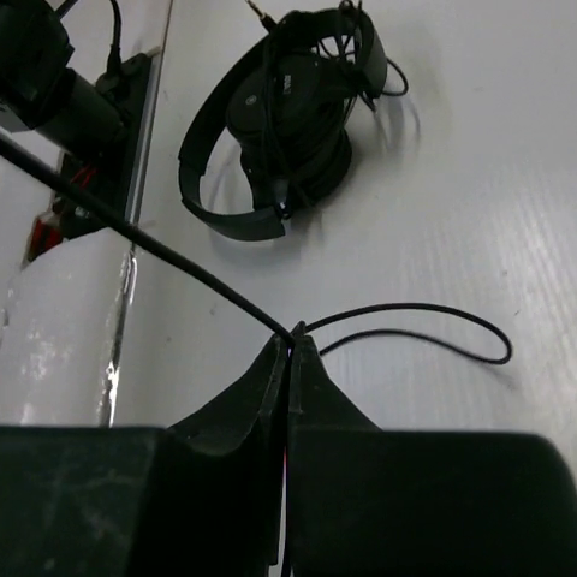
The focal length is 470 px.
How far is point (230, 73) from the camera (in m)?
0.327
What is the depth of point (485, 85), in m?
0.277
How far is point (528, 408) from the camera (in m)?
0.204
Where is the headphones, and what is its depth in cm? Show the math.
Pixel: (285, 101)
Opposite edges: (203, 221), (372, 24)
Size in pixels = √((372 - 203)² + (221 - 24)²) = 260 px
True size ≈ 14.9 cm
Distance = focal length · true size / size in pixels = 470 · 14.9 / 260 = 26.9 cm
